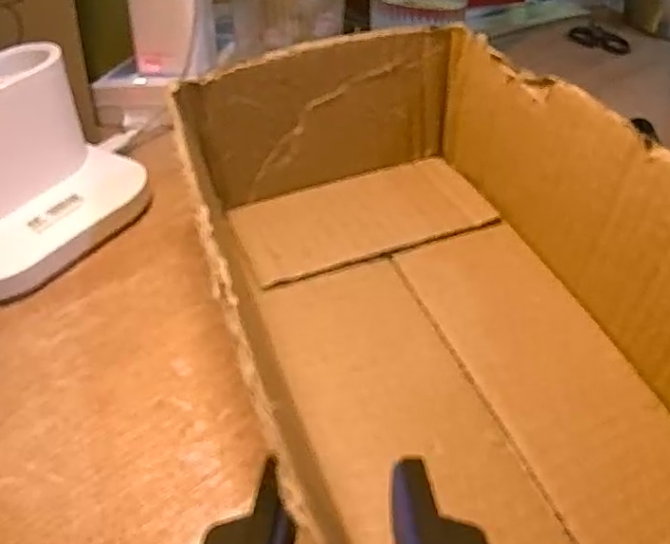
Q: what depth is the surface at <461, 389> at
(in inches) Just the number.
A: 6.9
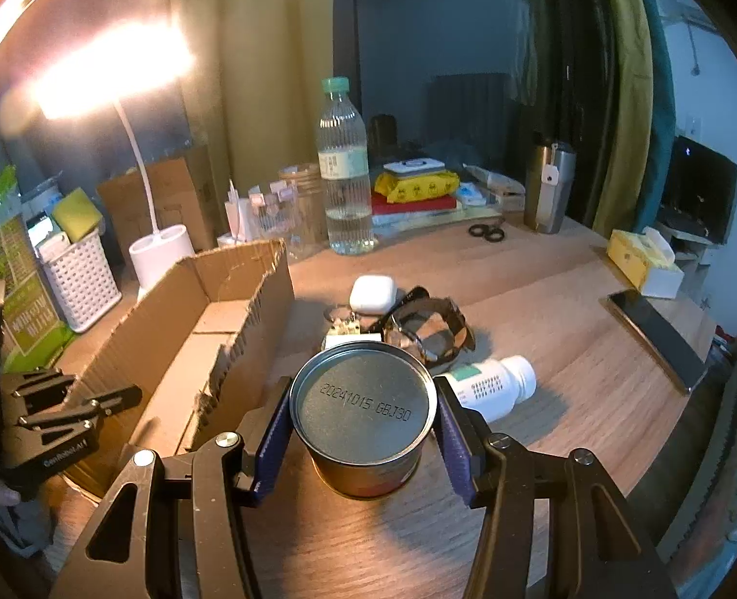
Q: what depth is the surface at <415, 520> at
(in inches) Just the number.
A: 5.5
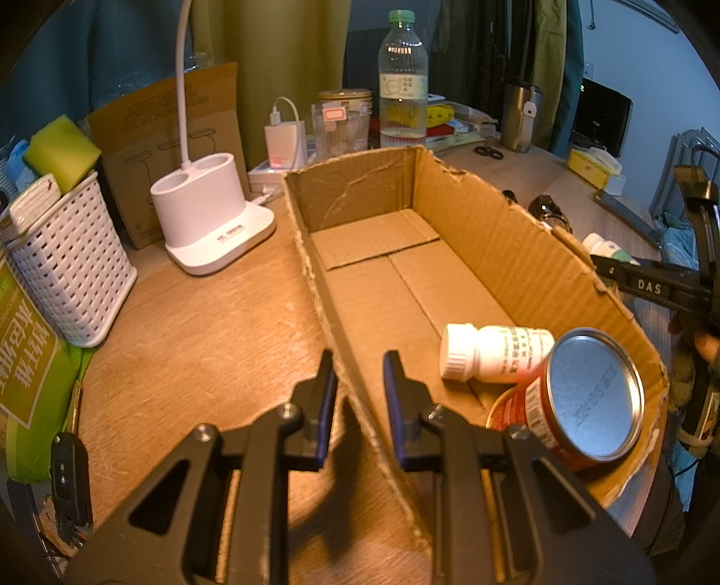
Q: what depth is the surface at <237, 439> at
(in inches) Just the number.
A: 2.7
